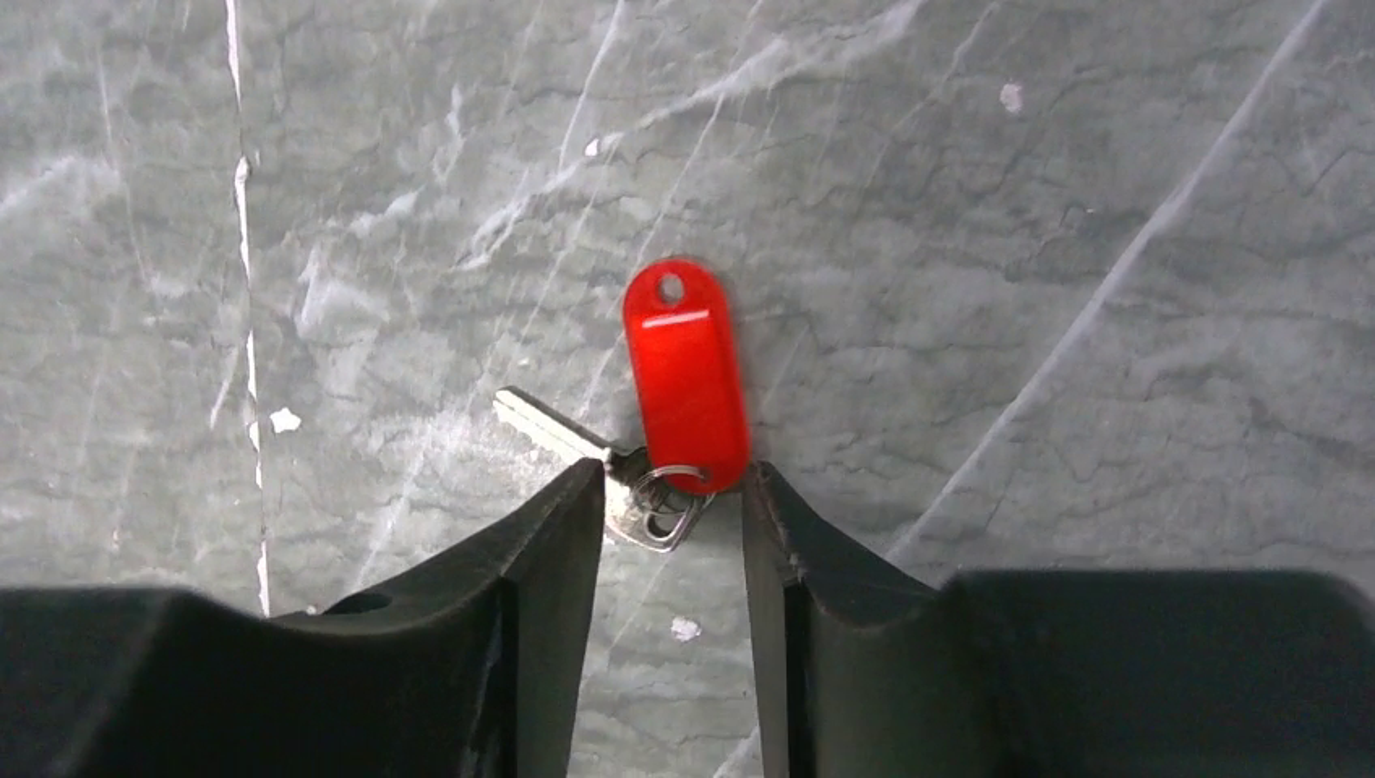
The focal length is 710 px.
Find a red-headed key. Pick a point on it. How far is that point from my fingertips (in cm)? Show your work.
Where the fingertips would meet: pixel (672, 474), depth ≈ 14.9 cm
Red-headed key: pixel (675, 312), depth ≈ 14.0 cm
Forward = object depth - fingertip depth = 14.0 - 14.9 = -0.9 cm
Right of the fingertips ≈ 0.1 cm
Down from the fingertips ≈ -3.3 cm
Distance = √(forward² + right² + down²) = √((-0.9)² + 0.1² + (-3.3)²) = 3.4 cm
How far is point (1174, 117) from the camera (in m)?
0.120
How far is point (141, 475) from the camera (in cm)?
19.0
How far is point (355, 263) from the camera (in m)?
0.160
